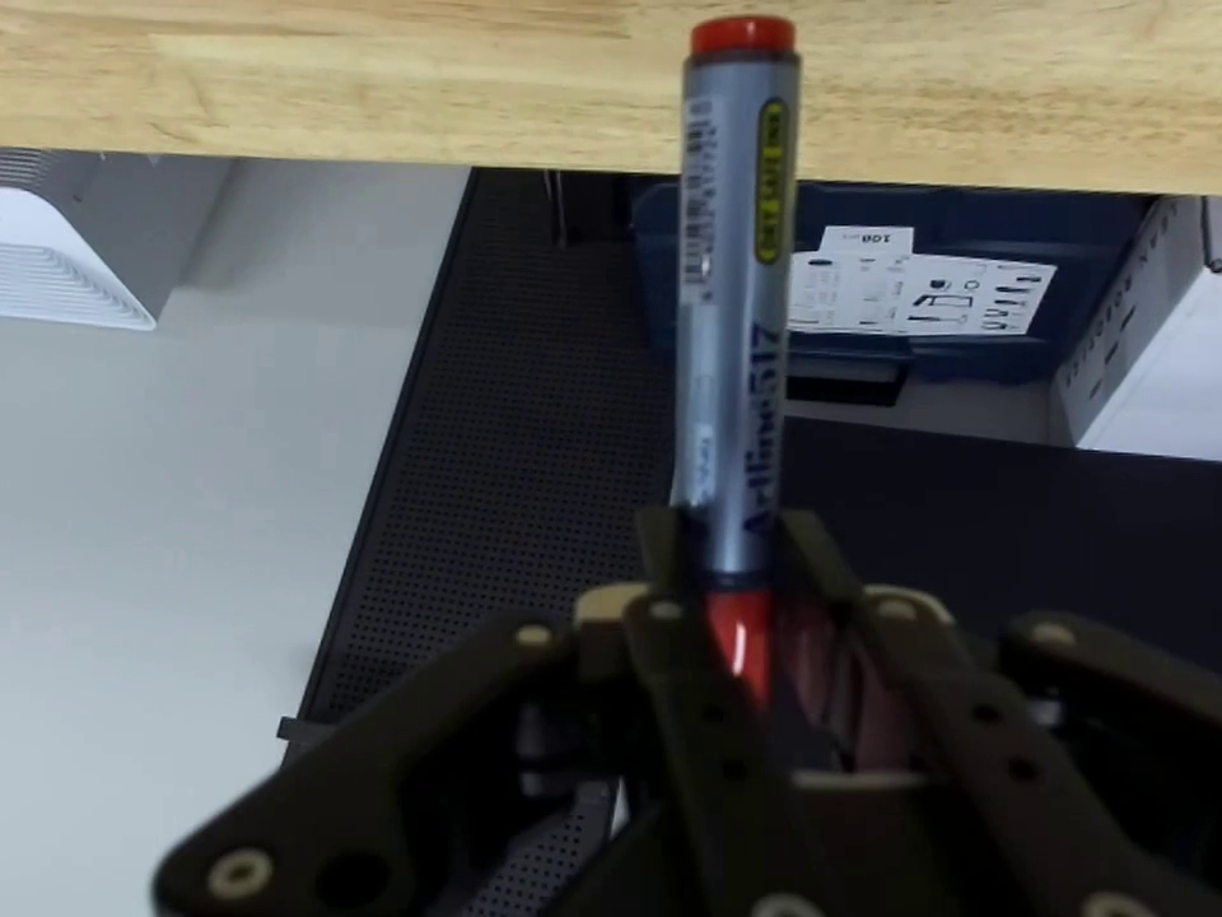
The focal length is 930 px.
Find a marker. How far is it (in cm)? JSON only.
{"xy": [741, 319], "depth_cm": 14.9}
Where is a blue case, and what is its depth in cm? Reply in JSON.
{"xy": [1082, 242], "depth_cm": 70.7}
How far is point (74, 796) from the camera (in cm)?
93.7
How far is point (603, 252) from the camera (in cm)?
105.7
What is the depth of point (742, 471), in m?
0.16
